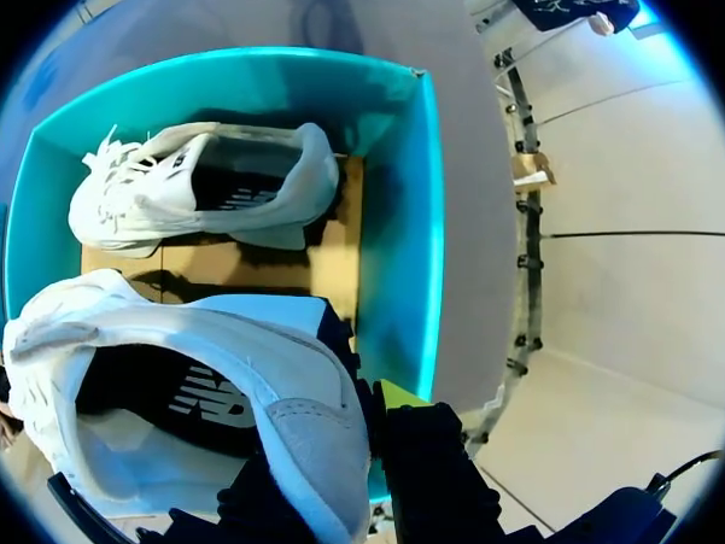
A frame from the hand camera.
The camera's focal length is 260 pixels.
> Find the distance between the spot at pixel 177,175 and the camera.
Approx. 115 mm.
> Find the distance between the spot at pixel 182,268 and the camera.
Approx. 212 mm.
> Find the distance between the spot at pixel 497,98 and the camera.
Approx. 324 mm.
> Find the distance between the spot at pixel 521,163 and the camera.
Approx. 1150 mm.
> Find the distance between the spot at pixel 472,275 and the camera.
Approx. 305 mm.
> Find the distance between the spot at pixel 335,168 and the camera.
Approx. 154 mm.
